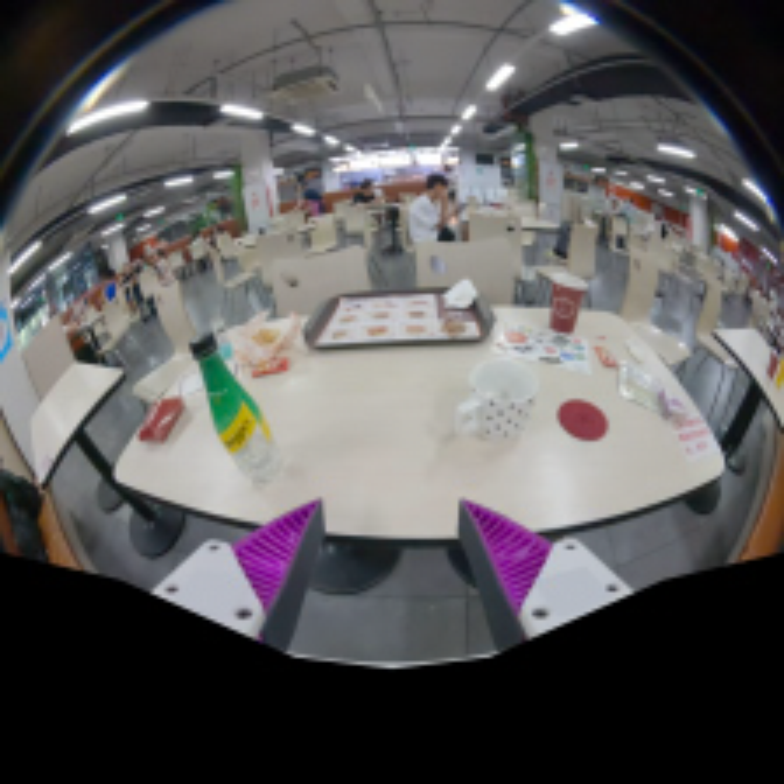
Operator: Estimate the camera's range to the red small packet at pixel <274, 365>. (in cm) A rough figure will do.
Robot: 59
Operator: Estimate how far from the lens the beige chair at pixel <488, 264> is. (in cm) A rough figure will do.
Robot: 93
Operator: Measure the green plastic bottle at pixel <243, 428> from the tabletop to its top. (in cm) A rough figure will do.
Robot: 20
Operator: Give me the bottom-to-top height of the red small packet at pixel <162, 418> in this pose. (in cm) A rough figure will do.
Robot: 4
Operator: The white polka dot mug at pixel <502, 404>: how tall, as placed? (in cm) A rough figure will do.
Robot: 8
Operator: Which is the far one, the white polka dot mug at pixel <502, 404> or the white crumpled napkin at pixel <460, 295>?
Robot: white crumpled napkin
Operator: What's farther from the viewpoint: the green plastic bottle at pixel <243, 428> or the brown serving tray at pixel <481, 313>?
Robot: brown serving tray
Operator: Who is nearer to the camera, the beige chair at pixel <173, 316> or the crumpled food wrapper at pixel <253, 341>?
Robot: crumpled food wrapper
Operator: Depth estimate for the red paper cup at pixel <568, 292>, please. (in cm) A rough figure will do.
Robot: 56
